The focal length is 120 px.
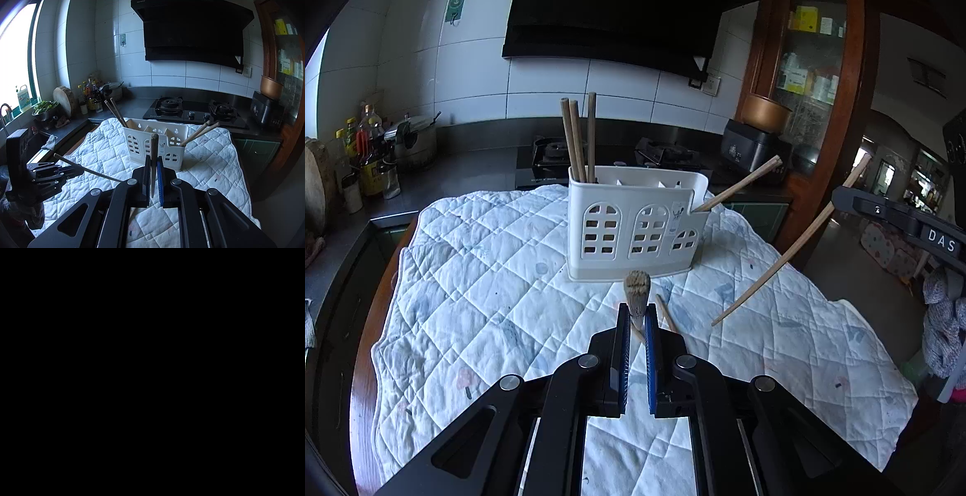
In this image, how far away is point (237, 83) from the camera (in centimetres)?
83.4

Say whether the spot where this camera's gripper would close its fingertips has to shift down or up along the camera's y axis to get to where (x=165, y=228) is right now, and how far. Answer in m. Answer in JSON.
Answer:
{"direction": "down", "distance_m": 0.200}

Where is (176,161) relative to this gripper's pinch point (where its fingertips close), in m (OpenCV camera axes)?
(0.075, 0.059, 0.213)

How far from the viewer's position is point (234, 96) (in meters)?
0.888

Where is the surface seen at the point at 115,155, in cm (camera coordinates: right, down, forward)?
(-14.5, 10.1, 44.1)

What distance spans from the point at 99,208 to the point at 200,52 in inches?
42.68

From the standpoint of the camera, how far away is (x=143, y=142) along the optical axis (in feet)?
1.113

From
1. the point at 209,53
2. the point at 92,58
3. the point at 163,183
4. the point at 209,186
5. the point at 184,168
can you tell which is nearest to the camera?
the point at 163,183

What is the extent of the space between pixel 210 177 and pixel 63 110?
1.106 metres

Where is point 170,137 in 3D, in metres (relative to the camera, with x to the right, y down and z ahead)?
(0.059, 0.022, 0.366)

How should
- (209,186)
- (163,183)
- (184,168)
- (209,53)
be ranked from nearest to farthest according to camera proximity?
(163,183), (209,186), (184,168), (209,53)

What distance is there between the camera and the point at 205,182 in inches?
12.38

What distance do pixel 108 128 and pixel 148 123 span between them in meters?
0.335

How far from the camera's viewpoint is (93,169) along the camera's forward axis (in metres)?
0.375

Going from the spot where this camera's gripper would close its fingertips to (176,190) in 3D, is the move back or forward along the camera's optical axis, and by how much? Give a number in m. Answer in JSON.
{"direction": "back", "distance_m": 0.058}

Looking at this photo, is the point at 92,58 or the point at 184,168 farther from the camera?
the point at 92,58

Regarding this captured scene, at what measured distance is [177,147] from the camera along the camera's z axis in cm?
31.3

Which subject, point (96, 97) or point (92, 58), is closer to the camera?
point (96, 97)

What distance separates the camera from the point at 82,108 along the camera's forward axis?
87.4 centimetres

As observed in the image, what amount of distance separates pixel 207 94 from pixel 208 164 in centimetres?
81.3

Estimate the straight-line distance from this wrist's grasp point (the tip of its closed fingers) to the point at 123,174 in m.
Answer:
0.273

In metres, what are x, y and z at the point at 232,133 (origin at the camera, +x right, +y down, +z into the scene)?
(0.477, 0.019, 0.576)

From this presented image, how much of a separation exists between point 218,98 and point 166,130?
88.2cm

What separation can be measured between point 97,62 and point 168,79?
0.849 metres

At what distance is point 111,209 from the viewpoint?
0.165 ft

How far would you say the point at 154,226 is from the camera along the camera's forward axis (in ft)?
0.699

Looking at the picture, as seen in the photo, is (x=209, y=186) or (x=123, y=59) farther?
(x=123, y=59)
